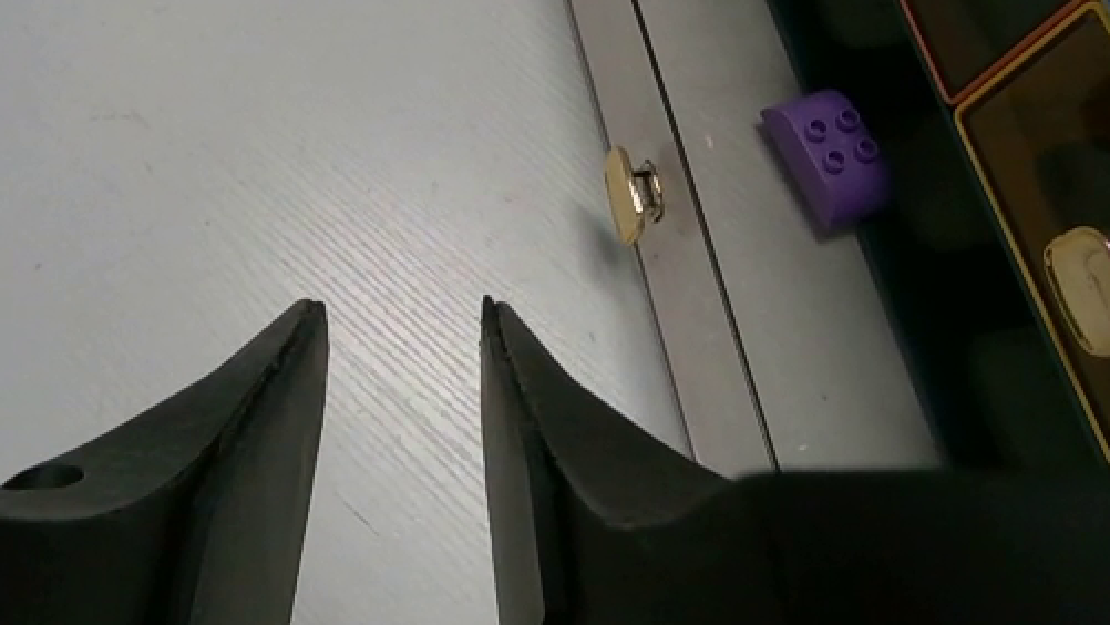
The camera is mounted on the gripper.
Robot gripper fingers open to 6cm: is the purple lego at (x=820, y=136) narrow enough to fit between them? True or false? True.
Should the purple lego at (x=820, y=136) go left or right if it is to be horizontally centred in this photo? left
